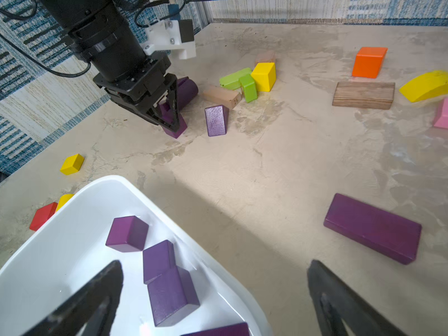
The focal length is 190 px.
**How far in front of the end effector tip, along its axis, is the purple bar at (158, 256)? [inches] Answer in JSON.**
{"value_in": 2.8}

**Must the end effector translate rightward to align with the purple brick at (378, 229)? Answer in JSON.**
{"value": true}

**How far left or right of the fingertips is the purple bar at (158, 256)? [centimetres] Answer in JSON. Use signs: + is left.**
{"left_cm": 6.0}

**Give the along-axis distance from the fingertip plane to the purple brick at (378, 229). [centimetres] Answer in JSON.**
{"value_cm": 5.2}

